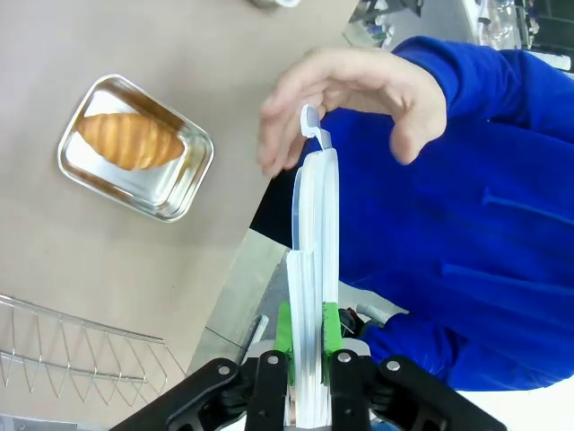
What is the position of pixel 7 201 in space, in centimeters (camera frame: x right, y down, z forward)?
(-33.5, -2.7, 28.4)

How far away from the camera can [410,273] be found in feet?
1.46

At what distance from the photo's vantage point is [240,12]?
43.2cm

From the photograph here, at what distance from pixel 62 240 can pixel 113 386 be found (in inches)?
10.46

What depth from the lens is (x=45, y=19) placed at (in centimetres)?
25.0

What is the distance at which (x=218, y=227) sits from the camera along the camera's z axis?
1.711ft

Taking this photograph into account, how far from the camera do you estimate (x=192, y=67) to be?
1.349 feet

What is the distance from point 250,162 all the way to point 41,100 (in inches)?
13.37

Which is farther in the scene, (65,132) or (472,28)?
(472,28)

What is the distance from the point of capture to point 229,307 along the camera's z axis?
176.4 centimetres

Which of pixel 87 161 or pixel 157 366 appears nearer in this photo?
pixel 87 161

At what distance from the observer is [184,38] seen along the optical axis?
388 mm

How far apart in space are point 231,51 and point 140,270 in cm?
35.7

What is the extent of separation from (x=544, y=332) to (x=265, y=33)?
61.3cm

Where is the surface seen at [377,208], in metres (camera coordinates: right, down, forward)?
(0.134, -0.023, 0.473)

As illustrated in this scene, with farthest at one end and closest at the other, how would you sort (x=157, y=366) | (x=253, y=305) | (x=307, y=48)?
(x=253, y=305)
(x=307, y=48)
(x=157, y=366)

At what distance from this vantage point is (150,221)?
434 mm
